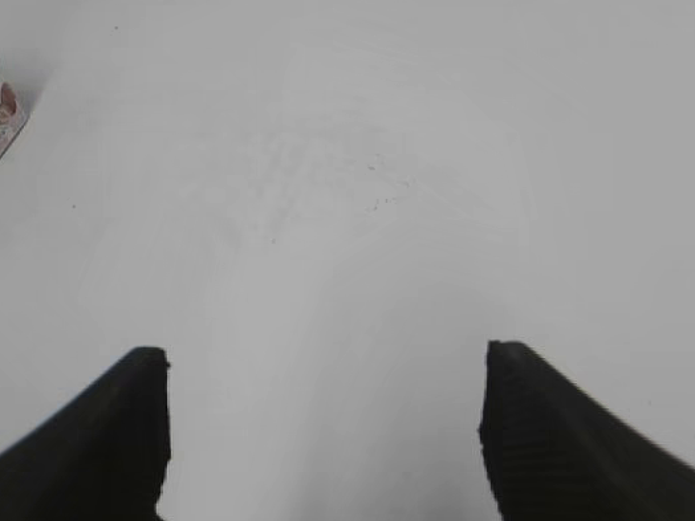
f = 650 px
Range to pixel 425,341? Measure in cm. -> Around 37.9 centimetres
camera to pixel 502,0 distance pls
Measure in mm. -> Around 585 millimetres
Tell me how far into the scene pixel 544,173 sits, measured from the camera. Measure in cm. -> Around 46.2 centimetres
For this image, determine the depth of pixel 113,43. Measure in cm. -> Around 52.8 centimetres
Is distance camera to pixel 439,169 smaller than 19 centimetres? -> No
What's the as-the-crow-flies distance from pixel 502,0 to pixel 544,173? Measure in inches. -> Around 8.2 inches
